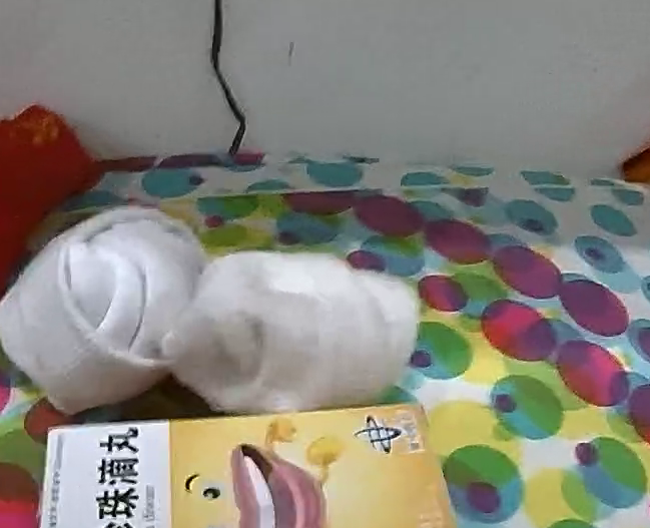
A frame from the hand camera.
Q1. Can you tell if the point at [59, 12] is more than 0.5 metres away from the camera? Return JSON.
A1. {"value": false}

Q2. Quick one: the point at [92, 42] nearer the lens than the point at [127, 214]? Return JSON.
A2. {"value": false}

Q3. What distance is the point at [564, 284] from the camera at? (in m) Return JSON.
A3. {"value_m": 0.230}

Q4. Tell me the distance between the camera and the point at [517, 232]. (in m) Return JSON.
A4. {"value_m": 0.253}

